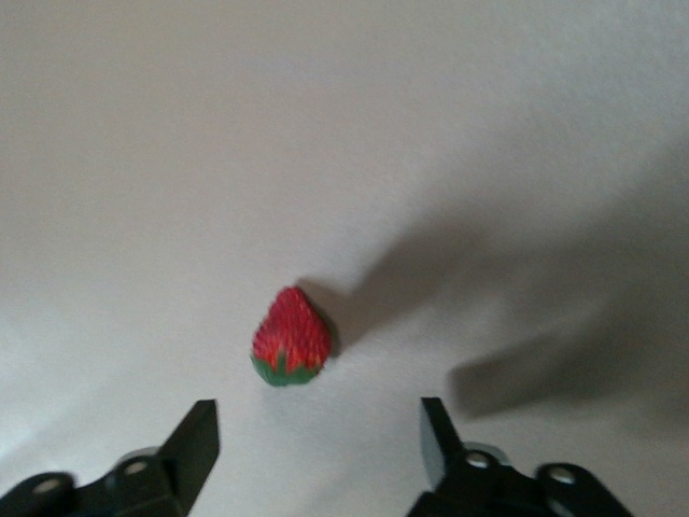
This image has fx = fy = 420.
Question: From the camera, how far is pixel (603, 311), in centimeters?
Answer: 12.2 centimeters

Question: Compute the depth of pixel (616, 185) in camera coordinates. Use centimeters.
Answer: 11.3 centimeters

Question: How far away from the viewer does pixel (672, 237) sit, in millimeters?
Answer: 110 millimeters

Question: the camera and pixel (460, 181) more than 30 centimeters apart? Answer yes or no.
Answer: no

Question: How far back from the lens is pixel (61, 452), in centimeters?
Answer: 36.7 centimeters

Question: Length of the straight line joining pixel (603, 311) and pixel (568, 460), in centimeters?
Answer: 5.6 centimeters

